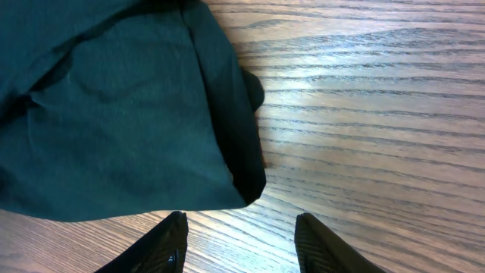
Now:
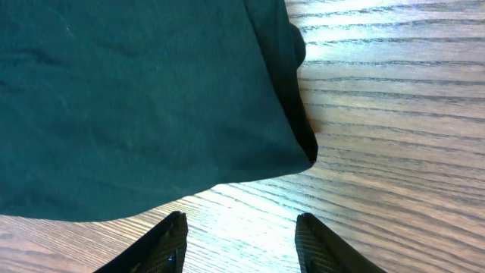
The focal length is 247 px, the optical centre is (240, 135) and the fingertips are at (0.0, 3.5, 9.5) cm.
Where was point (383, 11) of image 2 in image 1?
[385, 67]
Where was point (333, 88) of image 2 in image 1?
[338, 132]
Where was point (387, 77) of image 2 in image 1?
[389, 125]
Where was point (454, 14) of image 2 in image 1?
[448, 73]
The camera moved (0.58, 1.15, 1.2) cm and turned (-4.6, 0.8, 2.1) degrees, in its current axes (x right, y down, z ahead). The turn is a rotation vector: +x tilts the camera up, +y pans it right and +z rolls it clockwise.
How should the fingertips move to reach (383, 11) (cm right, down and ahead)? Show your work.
Match in image 1: (385, 67)
Lens distortion: small
Corrected for the turn = (385, 67) rotated by (4.6, -0.8, -2.1) degrees = (381, 40)
Disparity in y = 40 - 11 = 29 px
Pixels from centre = 40 - 135 = -95 px
Depth = (focal length × move down - pixels from centre × move ahead) / disparity = (247 × 1.15 - (-95) × 1.2) / 29 = (284.05 - (-114)) / 29 = 398.05 / 29 = 13.7 cm
Right of the camera ≈ 8.1 cm
Down from the camera ≈ -7.0 cm
Offset = (right, down, depth) - fingertips = (8.1, -7.0, 13.7) - (0.0, 3.5, 9.5) = (8.1, -10.5, 4.2) cm
Between the fingers? no
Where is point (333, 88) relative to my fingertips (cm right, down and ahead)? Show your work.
Match in image 1: (338, 132)
Lens distortion: small
Corrected for the turn = (338, 132) rotated by (4.6, -0.8, -2.1) degrees = (334, 109)
Disparity in y = 109 - 88 = 21 px
Pixels from centre = 109 - 135 = -26 px
Depth = (focal length × move down - pixels from centre × move ahead) / disparity = (247 × 1.15 - (-26) × 1.2) / 21 = (284.05 - (-31.2)) / 21 = 315.25 / 21 = 15.0 cm
Right of the camera = (x - centre x) × depth / focal length = (333 - 240) × 15.0 / 247 = 5.6 cm
Down from the camera = (y - centre y) × depth / focal length = (88 - 135) × 15.0 / 247 = -2.9 cm
Offset = (right, down, depth) - fingertips = (5.6, -2.9, 15.0) - (0.0, 3.5, 9.5) = (5.6, -6.4, 5.5) cm
Between the fingers? no
